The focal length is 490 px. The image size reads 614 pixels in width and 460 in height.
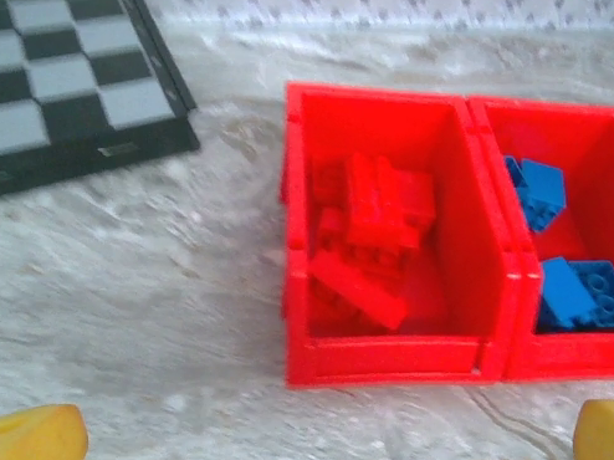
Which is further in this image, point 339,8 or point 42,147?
point 339,8

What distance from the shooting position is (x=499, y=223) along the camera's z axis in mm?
268

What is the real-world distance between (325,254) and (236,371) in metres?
0.086

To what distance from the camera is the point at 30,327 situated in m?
0.283

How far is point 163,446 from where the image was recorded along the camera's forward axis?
0.830 ft

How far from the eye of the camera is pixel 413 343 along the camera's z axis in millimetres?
255

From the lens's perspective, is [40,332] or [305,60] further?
[305,60]

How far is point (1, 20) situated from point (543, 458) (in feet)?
1.567

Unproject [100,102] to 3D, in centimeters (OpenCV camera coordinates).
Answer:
(-14.1, -8.7, 33.8)

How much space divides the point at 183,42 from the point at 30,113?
0.566 feet

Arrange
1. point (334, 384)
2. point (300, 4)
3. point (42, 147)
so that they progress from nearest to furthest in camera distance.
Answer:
1. point (334, 384)
2. point (42, 147)
3. point (300, 4)

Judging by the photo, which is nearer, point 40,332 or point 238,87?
point 40,332

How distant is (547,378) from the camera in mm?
271

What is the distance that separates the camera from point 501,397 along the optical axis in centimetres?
28.9

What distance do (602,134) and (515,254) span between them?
16.1 centimetres

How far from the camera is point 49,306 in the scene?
0.956ft

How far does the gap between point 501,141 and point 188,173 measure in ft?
0.753

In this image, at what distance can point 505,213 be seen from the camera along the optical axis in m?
0.273

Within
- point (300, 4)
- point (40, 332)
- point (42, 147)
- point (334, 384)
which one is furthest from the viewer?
point (300, 4)

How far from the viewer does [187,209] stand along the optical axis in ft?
1.129

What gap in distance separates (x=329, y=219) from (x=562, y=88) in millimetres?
325

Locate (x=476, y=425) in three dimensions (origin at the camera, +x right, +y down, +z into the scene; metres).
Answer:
(0.099, 0.115, 0.277)

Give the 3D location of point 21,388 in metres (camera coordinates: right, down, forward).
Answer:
(-0.154, 0.086, 0.262)
